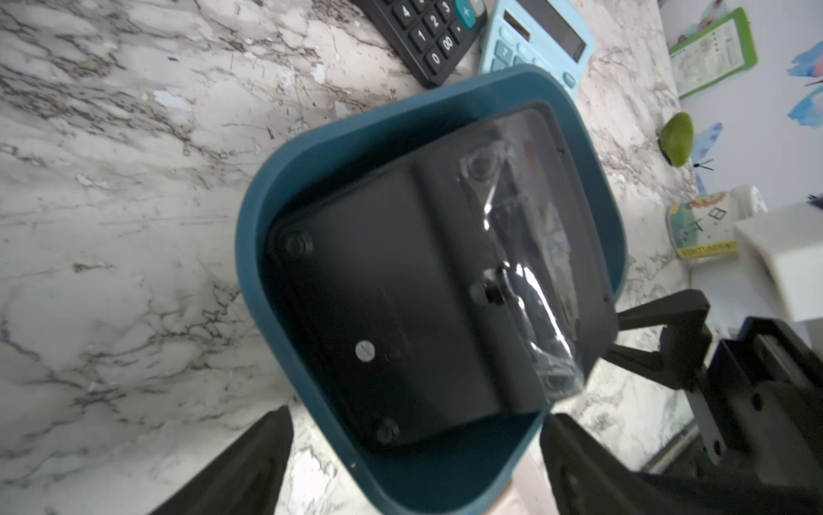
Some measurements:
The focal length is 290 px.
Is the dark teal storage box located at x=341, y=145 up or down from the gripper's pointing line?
up
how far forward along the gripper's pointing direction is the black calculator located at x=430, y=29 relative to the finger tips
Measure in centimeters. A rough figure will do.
approx. 20 cm
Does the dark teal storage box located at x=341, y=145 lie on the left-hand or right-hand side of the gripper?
left
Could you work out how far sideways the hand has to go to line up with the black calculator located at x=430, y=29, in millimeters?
11 mm right
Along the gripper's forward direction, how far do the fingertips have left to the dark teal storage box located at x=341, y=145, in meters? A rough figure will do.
approx. 0.06 m
